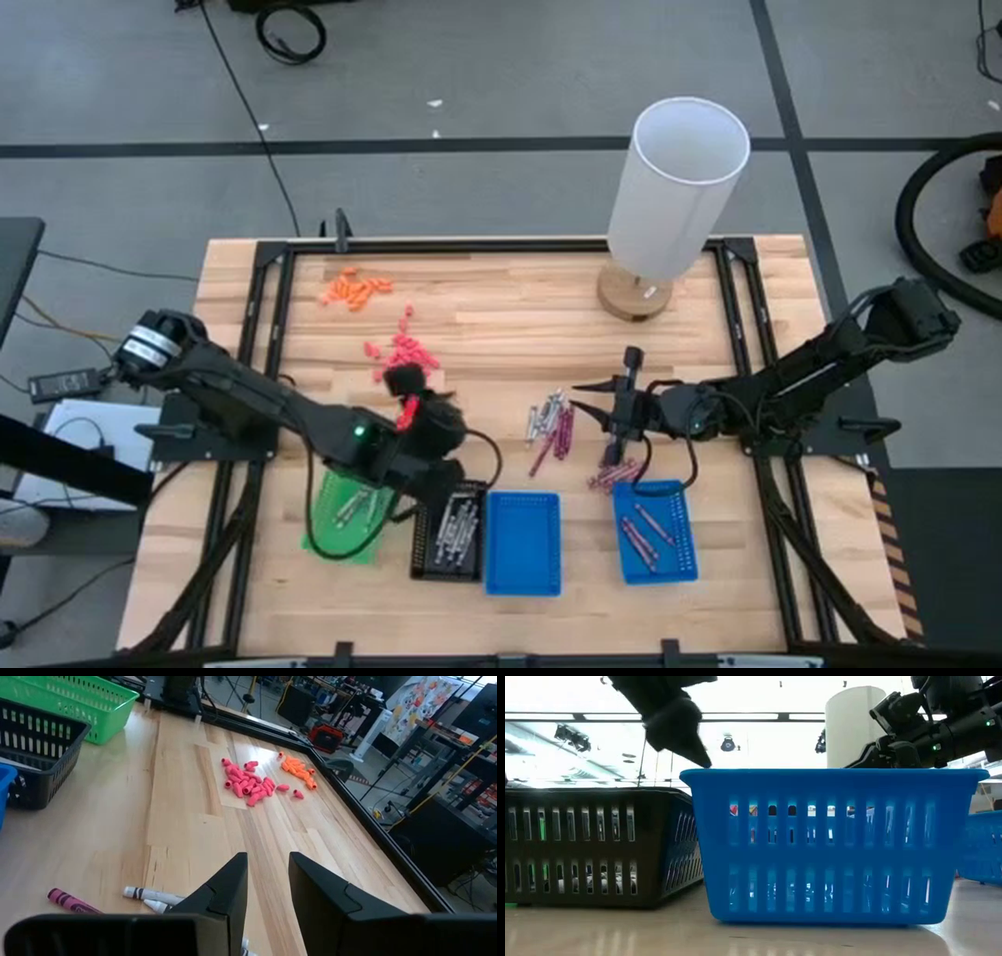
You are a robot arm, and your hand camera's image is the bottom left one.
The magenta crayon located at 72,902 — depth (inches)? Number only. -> 7.0
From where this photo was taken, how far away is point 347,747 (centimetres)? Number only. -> 401.1
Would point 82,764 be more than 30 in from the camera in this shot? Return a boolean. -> False
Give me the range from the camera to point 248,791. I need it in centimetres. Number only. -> 39.9
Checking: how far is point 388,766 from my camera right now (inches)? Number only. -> 143.5
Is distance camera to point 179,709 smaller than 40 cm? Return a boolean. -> False
